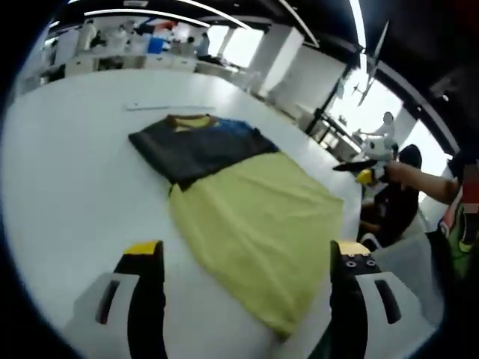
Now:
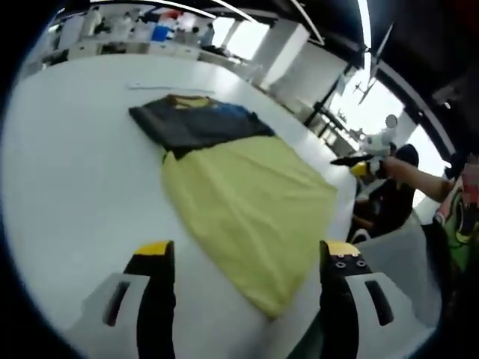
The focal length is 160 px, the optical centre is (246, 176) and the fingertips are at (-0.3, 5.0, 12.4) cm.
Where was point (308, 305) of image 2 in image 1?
[318, 319]
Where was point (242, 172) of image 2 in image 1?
[248, 197]
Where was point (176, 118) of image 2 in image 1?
[177, 144]
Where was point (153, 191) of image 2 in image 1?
[158, 223]
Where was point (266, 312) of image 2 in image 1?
[276, 329]
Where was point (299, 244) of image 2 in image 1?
[308, 265]
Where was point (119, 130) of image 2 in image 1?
[119, 160]
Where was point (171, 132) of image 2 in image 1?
[173, 161]
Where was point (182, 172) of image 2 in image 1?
[188, 204]
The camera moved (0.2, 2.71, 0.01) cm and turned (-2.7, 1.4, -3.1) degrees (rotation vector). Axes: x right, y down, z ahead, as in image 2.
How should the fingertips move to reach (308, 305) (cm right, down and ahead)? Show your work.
In image 1: (318, 319)
Lens distortion: too large to triangulate
Depth ~ 13.8 cm
Right of the camera ~ 7.8 cm
Down from the camera ~ 16.2 cm
From the fingertips = (right, down, depth) - fingertips = (7.8, 16.2, 13.8) - (-0.3, 5.0, 12.4) = (8.1, 11.2, 1.4) cm
Is that point where the fingertips would close? no
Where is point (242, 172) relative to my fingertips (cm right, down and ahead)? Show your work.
In image 1: (248, 197)
Lens distortion: small
With the camera's turn undone = (248, 197) rotated by (2.7, -1.4, 3.1) degrees = (243, 189)
Parallax in y = 189 - 172 = 17 px
Pixels from centre = 189 - 176 = 13 px
Depth = (focal length * move down - pixels from centre * move ahead) / parallax = (160 * 2.71 - 13 * 0.01) / 17 = (433.6 - 0.13) / 17 = 433.47 / 17 = 25.5 cm
Right of the camera = (x - centre x) * depth / focal length = (242 - 246) * 25.5 / 160 = -0.6 cm
Down from the camera = (y - centre y) * depth / focal length = (172 - 176) * 25.5 / 160 = -0.6 cm
From the fingertips = (right, down, depth) - fingertips = (-0.6, -0.6, 25.5) - (-0.3, 5.0, 12.4) = (-0.3, -5.6, 13.1) cm
Is that point where the fingertips would close? no
